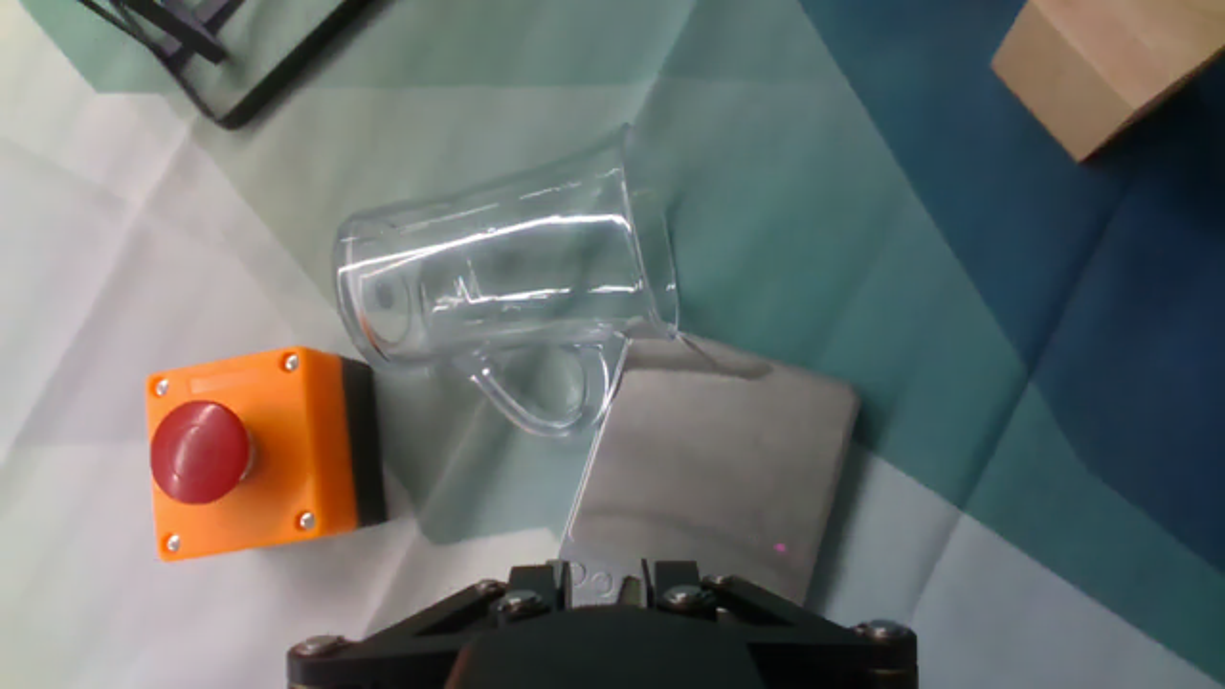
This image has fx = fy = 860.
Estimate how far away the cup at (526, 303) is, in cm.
38.2
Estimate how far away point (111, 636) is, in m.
0.414
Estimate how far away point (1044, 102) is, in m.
0.368
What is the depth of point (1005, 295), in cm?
37.4
